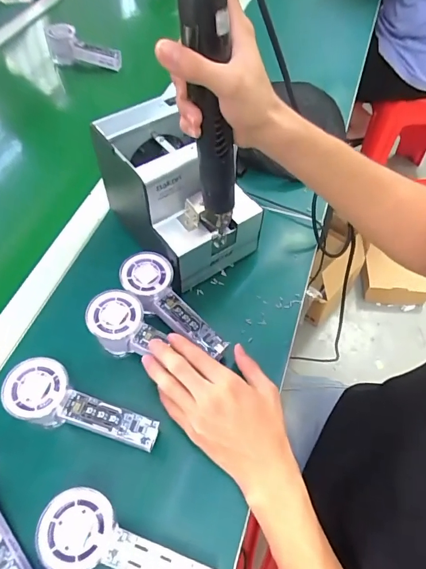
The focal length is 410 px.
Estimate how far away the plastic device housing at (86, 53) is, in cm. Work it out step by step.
Edges: (47, 43), (120, 51)
True size ≈ 14.6 cm
Size in the image = sqrt((120 - 47)^2 + (51 - 43)^2) = 73 px
Depth = focal length * true size / size in the image = 410 * 14.6 / 73 = 82.0 cm
